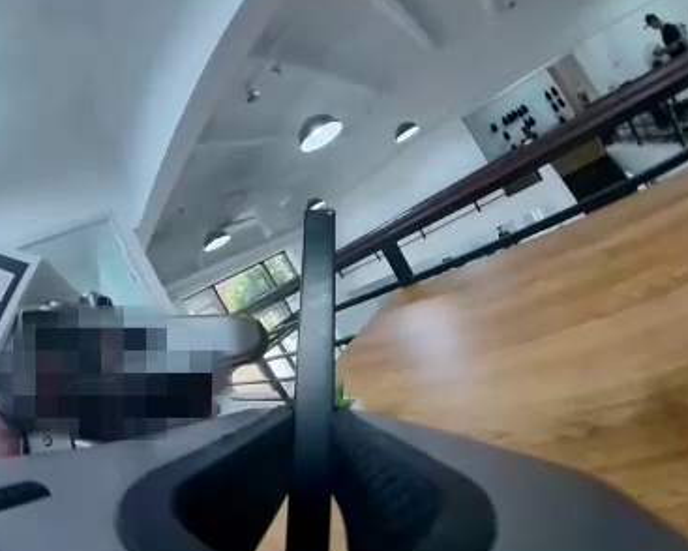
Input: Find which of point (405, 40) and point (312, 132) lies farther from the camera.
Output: Point (405, 40).
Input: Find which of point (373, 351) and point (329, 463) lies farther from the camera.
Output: Point (373, 351).
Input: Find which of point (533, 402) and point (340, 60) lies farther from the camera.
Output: Point (340, 60).
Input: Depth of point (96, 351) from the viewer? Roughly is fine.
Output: 10 centimetres.
